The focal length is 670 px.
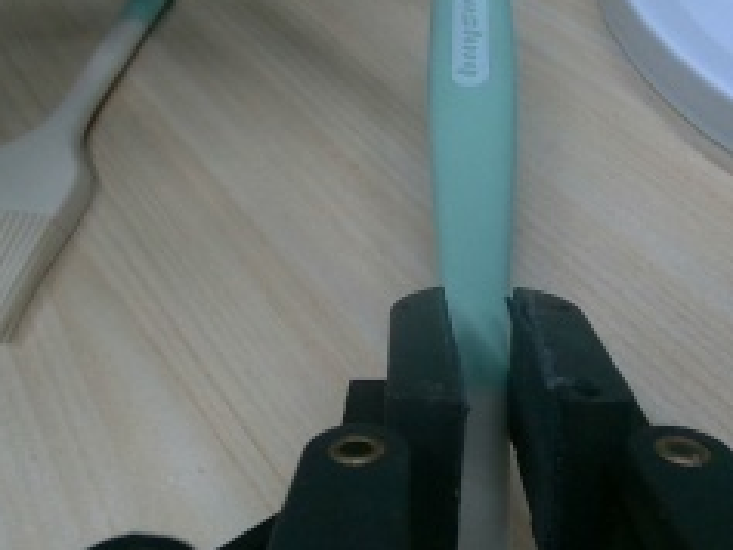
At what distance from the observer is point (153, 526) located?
122 millimetres

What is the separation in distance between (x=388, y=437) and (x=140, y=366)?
8.5cm

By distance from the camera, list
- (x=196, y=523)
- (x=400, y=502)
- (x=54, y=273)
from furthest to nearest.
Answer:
(x=54, y=273) > (x=196, y=523) > (x=400, y=502)

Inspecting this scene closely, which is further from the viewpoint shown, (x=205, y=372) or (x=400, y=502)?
(x=205, y=372)

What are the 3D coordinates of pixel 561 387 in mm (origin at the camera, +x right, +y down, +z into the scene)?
(22, 12, 72)

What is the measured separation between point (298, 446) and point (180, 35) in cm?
12.9

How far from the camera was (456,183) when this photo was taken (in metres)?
0.114

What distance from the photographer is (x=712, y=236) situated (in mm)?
134

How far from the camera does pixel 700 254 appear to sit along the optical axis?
13.3 centimetres

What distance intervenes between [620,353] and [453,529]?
64mm

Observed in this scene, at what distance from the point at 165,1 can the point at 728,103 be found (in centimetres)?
15.7

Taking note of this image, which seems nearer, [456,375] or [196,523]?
[456,375]

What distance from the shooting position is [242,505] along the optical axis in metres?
0.121

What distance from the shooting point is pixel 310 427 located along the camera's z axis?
127 millimetres

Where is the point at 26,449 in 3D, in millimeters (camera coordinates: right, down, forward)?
(-66, 34, 135)

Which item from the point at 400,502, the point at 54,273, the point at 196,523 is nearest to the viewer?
the point at 400,502

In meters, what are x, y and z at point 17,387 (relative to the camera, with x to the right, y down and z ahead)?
(-0.071, 0.023, 0.143)

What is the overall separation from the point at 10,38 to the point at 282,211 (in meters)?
0.115

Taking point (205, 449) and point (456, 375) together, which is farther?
point (205, 449)

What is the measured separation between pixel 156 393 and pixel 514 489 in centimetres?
7.6

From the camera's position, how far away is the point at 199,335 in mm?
142

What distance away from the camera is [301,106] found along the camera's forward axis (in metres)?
0.174

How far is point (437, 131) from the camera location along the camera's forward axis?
0.397ft
